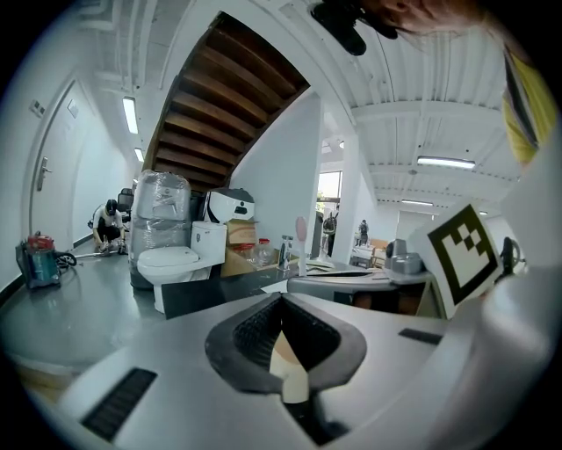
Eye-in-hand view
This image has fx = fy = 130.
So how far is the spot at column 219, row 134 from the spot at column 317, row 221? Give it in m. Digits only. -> 1.84
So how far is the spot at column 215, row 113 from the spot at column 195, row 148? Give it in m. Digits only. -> 0.57
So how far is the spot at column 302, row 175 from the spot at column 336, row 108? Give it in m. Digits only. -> 1.11
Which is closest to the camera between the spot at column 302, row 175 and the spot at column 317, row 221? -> spot at column 302, row 175
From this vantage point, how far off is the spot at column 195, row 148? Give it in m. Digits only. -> 1.52
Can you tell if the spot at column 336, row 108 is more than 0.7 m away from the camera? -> yes
